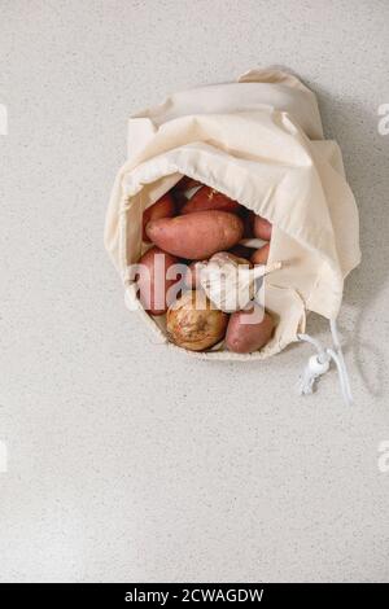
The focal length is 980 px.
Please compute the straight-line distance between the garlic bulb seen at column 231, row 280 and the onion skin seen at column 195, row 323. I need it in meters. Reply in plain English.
Taking depth into account, the garlic bulb seen at column 231, row 280 and the onion skin seen at column 195, row 323 are 0.068m apart.
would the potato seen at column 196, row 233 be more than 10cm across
no
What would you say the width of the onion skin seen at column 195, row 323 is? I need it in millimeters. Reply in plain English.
The onion skin seen at column 195, row 323 has a width of 70mm.
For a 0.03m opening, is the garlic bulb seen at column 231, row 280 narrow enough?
no
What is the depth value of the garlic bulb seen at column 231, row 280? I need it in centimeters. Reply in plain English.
Seen from the camera, the garlic bulb seen at column 231, row 280 lies at a depth of 108.5cm.
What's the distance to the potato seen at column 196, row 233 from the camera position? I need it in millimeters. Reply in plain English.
The depth of the potato seen at column 196, row 233 is 1094mm.
